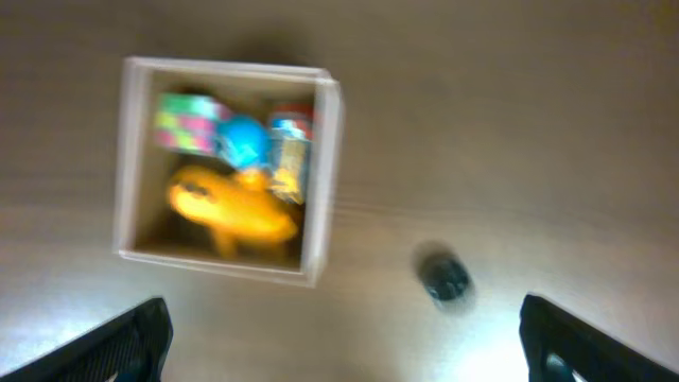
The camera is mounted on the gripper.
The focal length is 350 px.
pixel column 89, row 318 camera distance	442 millimetres
depth to pixel column 379, row 138	405 millimetres
depth of pixel column 584, row 159	386 millimetres
pixel column 557, row 58 camera range	386 millimetres
depth to pixel column 161, row 209	384 millimetres
pixel column 379, row 138 to pixel column 433, row 134 straight line	63 millimetres
depth to pixel column 529, row 198	392 millimetres
